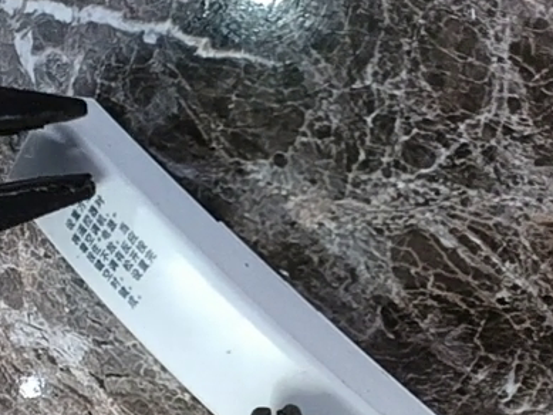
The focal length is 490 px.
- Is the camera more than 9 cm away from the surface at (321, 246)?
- yes
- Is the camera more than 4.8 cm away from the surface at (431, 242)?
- yes
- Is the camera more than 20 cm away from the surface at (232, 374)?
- no
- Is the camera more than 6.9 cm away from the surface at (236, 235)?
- yes
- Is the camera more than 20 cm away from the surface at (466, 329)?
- no
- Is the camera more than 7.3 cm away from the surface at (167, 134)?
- yes
